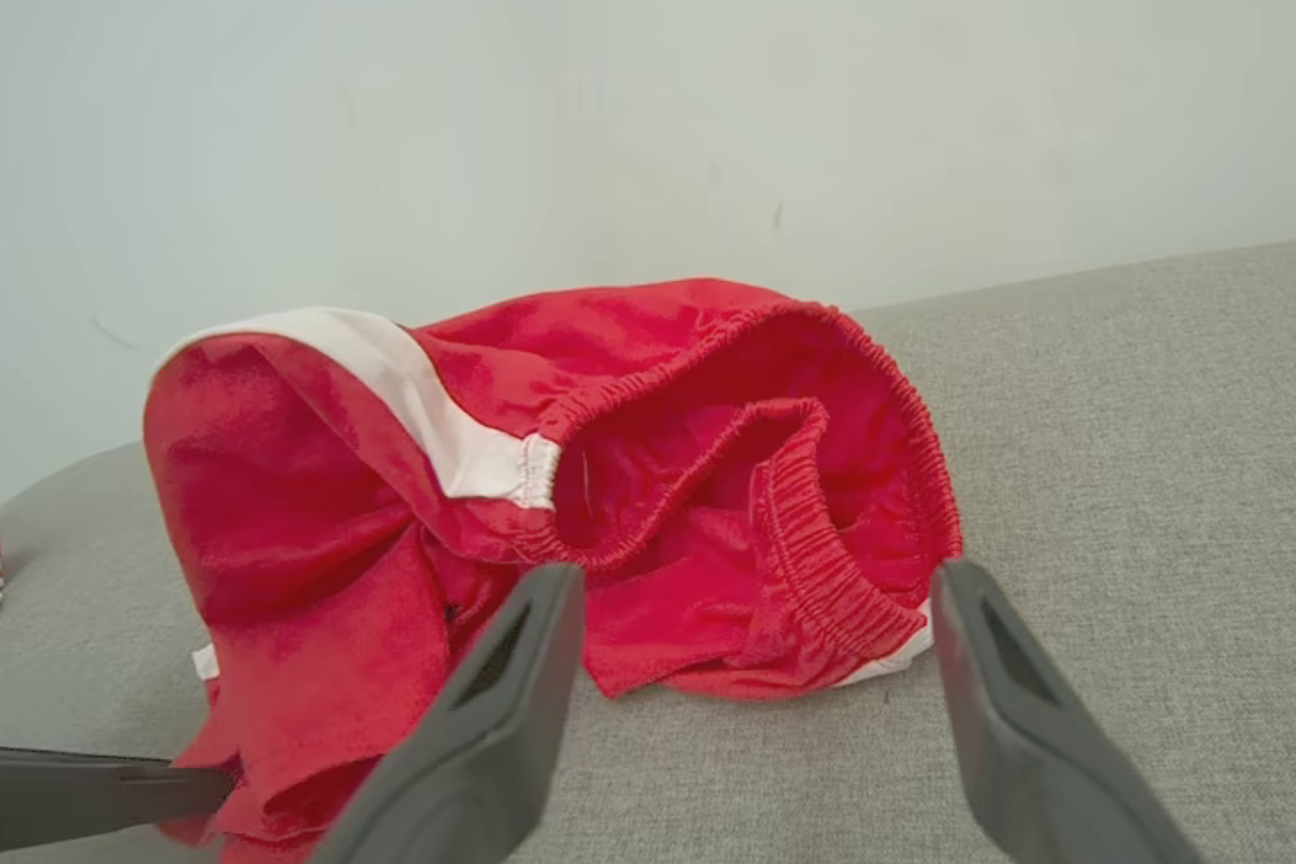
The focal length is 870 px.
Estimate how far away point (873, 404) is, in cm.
24.5
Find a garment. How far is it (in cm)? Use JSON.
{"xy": [644, 464], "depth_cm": 24.1}
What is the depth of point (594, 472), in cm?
24.0
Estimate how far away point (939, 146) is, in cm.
53.2
